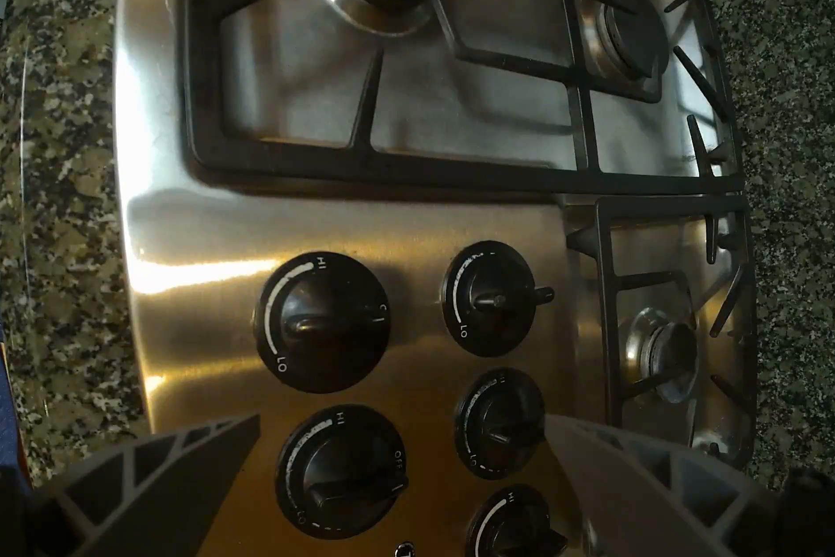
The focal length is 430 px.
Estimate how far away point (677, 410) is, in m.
0.342
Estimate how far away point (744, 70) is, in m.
0.398
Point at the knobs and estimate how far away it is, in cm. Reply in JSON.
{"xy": [339, 473], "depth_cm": 20.2}
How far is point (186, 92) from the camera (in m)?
0.160
